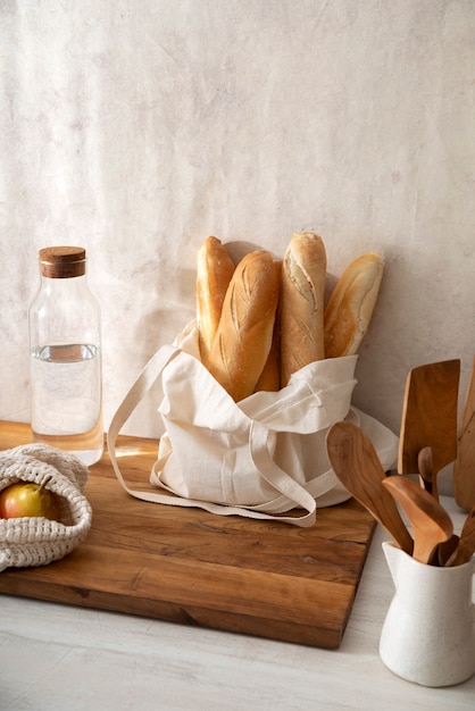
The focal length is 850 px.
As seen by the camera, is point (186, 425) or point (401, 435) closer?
point (401, 435)

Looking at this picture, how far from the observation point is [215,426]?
101 centimetres

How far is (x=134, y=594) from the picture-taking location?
84cm

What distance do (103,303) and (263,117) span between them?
13.9 inches

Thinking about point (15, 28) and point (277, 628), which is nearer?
point (277, 628)

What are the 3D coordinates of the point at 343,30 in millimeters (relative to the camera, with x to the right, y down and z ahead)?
(127, -390, 1019)

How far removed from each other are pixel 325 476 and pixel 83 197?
0.51m

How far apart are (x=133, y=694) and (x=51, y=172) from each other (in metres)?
0.74

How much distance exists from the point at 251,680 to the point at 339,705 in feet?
0.26

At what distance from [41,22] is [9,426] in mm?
586

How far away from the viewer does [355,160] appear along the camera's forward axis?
1.06 meters

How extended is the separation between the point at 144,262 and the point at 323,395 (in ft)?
1.11

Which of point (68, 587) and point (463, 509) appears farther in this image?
point (463, 509)

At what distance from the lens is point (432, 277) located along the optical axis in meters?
1.07

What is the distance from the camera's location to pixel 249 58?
1.06m

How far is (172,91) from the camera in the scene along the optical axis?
3.63 ft

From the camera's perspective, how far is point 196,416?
103 cm

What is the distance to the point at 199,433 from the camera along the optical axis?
3.41 feet

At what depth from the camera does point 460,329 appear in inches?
42.3

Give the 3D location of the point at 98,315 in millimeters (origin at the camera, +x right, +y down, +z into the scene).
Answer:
(-189, -55, 1156)

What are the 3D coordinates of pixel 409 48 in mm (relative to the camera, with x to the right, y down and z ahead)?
(203, -362, 1000)
